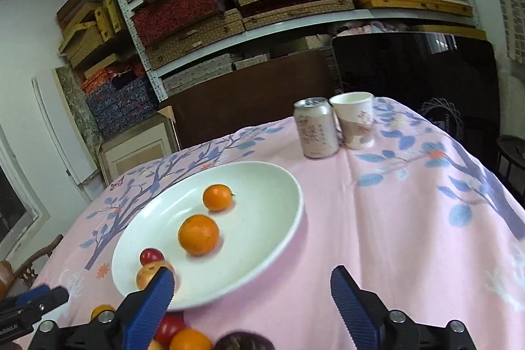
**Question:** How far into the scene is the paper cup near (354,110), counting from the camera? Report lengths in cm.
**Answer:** Roughly 30.7 cm from the viewpoint.

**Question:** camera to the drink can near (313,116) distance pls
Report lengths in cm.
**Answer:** Somewhere near 32.5 cm.

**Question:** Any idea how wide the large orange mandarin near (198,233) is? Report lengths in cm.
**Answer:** 4.5 cm wide.

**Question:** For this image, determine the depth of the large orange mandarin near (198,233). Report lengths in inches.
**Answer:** I'd estimate 9.7 in.

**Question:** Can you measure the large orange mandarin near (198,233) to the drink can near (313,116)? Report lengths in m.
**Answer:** Close to 0.236 m.

